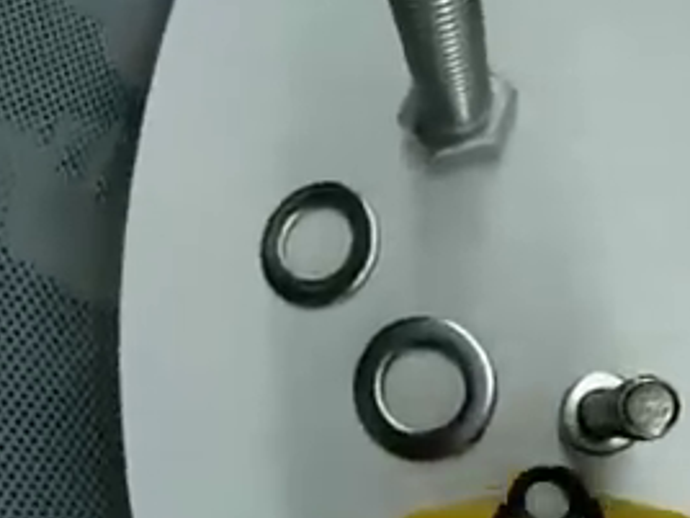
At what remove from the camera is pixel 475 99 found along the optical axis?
0.130m

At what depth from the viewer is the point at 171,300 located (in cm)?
17.1

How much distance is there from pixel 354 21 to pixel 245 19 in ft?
0.161

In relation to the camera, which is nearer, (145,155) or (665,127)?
(665,127)

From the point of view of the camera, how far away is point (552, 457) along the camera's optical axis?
0.398ft

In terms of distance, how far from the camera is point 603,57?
15.0 cm

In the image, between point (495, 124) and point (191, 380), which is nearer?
point (495, 124)

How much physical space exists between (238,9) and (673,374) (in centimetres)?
20.6

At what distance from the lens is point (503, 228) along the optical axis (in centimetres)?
14.3

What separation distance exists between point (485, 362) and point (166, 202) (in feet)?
0.395

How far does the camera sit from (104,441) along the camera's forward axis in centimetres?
18.9

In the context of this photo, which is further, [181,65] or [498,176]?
[181,65]

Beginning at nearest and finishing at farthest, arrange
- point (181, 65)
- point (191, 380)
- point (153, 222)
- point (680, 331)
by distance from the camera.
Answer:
point (680, 331) < point (191, 380) < point (153, 222) < point (181, 65)

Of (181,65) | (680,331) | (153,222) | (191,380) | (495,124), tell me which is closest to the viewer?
(680,331)

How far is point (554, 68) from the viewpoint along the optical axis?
0.153 metres

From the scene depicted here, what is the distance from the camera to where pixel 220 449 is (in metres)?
0.151

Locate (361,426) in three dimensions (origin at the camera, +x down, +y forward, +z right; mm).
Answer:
(43, 139, 3)

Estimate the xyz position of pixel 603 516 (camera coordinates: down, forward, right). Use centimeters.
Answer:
(5.0, 8.8, 4.7)

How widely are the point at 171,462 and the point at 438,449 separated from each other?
0.084 metres

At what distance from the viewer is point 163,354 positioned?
16.7 cm

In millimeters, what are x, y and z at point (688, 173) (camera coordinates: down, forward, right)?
(-25, 130, 95)

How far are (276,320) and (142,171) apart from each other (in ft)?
0.275

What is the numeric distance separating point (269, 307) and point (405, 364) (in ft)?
0.145
